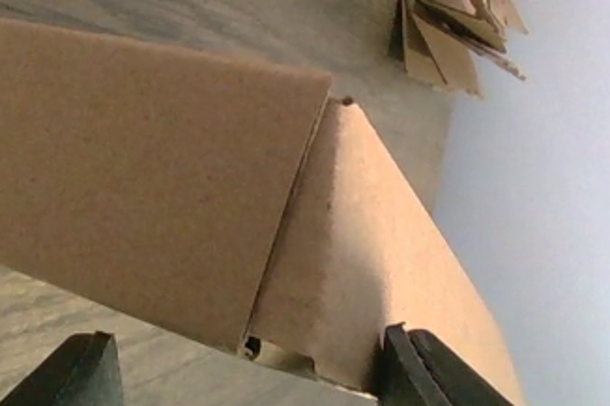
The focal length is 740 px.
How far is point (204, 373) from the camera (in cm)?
34.7
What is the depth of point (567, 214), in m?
0.684
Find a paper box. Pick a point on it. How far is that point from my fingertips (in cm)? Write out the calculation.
Where the fingertips would meet: at (249, 374), depth ≈ 9.5 cm
Paper box: at (197, 193), depth ≈ 8.2 cm
Forward = object depth - fingertip depth = 8.2 - 9.5 = -1.3 cm
Right of the fingertips ≈ -0.6 cm
Down from the fingertips ≈ -2.5 cm
Straight-line distance = √(forward² + right² + down²) = √((-1.3)² + (-0.6)² + (-2.5)²) = 2.9 cm
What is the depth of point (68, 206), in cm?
8.9
